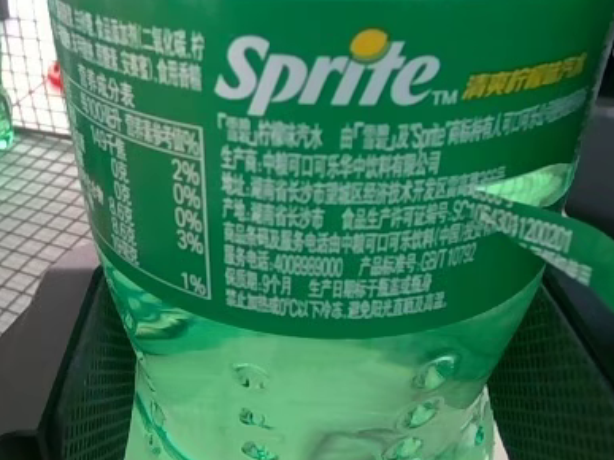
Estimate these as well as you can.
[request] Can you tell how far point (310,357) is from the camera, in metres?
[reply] 0.063 m
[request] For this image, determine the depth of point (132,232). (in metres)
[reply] 0.060 m
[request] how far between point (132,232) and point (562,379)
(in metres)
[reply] 0.049 m
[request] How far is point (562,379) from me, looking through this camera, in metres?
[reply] 0.072 m
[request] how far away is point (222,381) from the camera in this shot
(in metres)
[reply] 0.067 m
